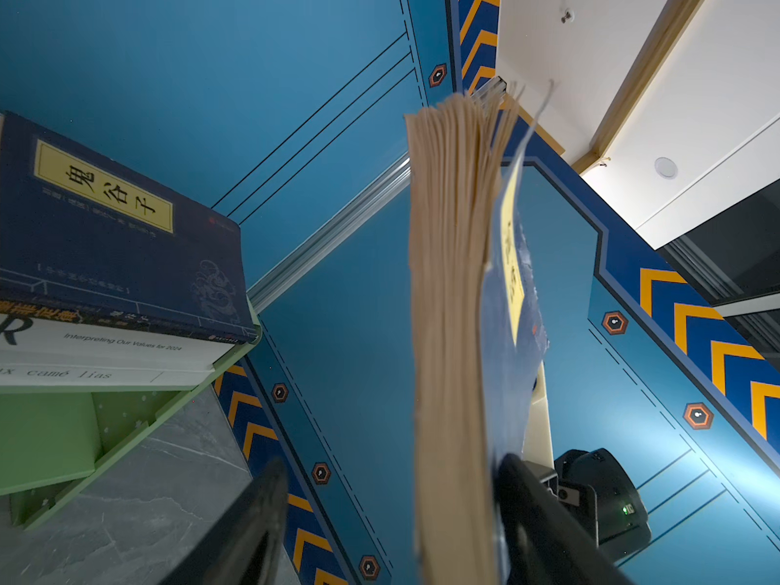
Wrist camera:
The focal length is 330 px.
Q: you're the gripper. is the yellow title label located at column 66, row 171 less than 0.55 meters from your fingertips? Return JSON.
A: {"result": true}
